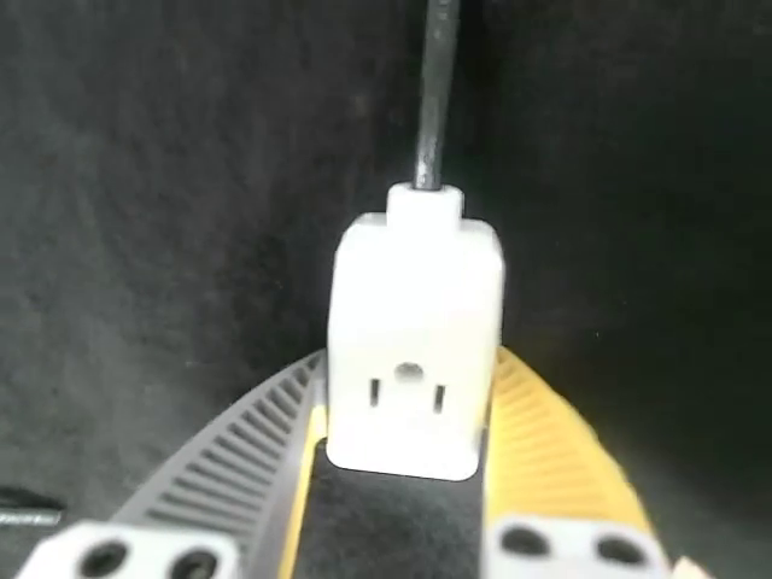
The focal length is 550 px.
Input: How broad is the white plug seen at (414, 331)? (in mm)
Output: roughly 33 mm
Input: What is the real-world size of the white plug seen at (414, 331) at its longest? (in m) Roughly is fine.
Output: roughly 0.06 m
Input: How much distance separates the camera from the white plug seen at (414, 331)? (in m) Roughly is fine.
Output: roughly 0.10 m
